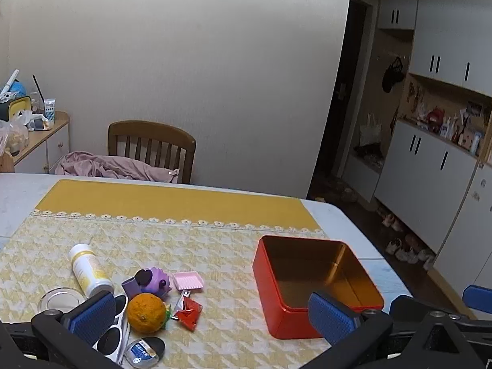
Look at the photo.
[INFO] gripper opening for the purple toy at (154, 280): 0.044 m
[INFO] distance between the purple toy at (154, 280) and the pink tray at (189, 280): 0.084 m
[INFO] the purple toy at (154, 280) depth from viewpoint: 0.419 m
